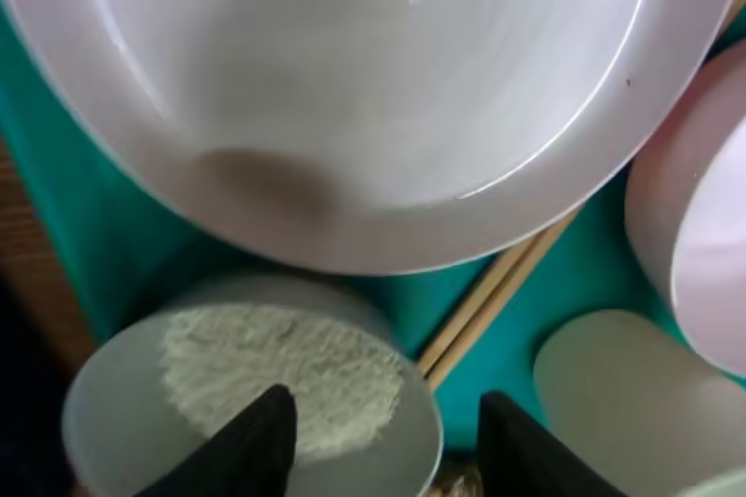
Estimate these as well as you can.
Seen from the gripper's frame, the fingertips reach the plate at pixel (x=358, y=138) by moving 9 mm left, 39 mm up and 81 mm forward.
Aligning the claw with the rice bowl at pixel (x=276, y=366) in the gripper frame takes 46 mm left and 56 mm down.
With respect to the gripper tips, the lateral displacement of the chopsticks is 46 mm right.
